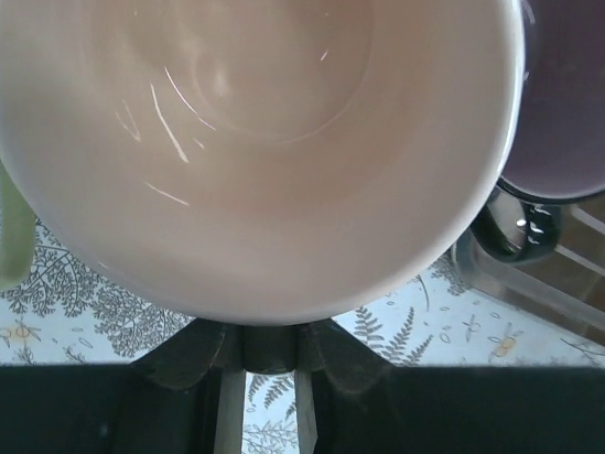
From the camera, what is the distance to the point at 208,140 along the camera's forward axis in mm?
130

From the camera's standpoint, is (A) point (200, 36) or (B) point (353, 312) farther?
(B) point (353, 312)

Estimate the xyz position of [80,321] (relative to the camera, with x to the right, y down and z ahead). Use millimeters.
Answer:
(-122, 52, 228)

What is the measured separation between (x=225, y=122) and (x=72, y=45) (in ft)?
0.16

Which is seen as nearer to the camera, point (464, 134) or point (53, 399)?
point (53, 399)

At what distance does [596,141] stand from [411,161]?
0.11 metres

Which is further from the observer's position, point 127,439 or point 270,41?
point 270,41

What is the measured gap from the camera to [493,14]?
9.2 centimetres

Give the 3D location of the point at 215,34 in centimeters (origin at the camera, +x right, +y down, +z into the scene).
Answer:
(-2.8, -6.0, 13.6)

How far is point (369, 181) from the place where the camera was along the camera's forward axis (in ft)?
0.37

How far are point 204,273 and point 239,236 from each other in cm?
1.6

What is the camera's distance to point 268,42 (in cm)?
13.8

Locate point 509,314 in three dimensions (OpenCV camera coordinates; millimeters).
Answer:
(135, 57, 288)

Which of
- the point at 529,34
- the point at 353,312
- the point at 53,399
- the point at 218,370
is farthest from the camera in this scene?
the point at 353,312

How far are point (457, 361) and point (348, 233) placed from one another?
229 millimetres

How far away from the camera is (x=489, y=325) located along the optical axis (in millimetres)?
289

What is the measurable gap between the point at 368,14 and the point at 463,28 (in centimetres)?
3.2

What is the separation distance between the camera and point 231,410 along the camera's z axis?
8.1 cm

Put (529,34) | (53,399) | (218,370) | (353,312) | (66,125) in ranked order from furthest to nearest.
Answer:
(353,312), (529,34), (66,125), (218,370), (53,399)

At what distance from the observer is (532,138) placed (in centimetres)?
19.8

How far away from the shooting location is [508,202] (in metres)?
0.17

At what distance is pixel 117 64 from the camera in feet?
0.37

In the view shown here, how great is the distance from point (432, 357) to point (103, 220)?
0.25m
